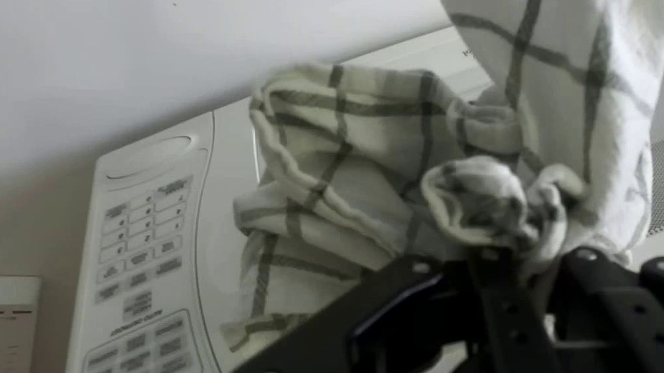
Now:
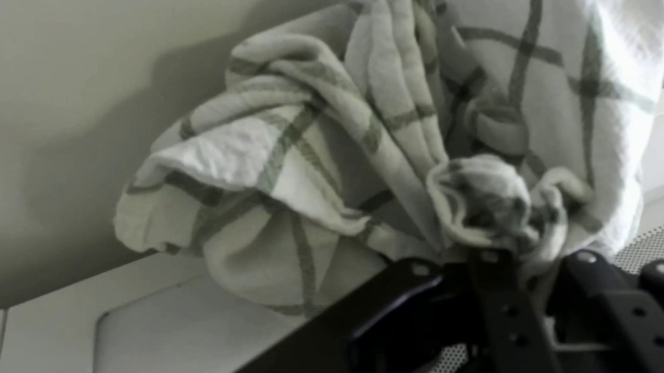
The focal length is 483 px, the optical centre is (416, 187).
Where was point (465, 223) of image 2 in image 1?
moved
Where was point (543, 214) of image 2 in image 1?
moved
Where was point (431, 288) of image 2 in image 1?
on the gripper
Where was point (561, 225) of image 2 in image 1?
moved
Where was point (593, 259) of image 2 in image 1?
on the gripper
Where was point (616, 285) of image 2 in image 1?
on the gripper
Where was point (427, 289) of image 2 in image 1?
on the gripper
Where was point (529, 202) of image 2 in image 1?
moved
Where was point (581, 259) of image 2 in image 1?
on the gripper
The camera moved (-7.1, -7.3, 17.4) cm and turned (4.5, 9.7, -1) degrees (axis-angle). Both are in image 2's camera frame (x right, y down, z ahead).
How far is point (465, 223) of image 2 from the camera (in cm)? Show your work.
Same point in image 1: it moved, so can't triangulate
Depth by eye ≈ 13.4 cm
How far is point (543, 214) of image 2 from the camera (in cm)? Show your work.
Same point in image 1: it moved, so can't triangulate
Depth by eye ≈ 13.1 cm
